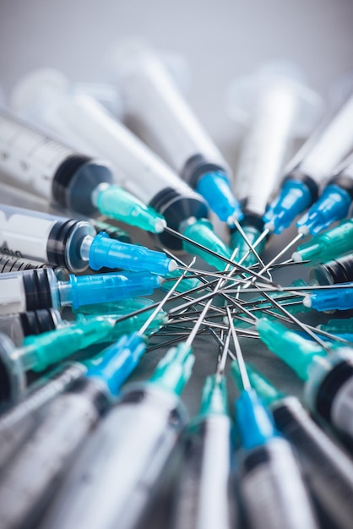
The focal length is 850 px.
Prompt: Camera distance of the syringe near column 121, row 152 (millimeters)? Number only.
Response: 213

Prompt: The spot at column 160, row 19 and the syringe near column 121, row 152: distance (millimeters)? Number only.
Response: 78

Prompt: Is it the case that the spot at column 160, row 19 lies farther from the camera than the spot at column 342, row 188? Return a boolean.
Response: True

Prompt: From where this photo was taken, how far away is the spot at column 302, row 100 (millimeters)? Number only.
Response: 234

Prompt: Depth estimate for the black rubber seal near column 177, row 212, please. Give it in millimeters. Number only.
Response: 195

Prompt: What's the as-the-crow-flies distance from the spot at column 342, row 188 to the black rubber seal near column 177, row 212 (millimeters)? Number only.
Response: 38

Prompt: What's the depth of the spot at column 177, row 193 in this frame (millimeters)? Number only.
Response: 196

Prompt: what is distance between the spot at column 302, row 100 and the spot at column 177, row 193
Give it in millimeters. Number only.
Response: 58

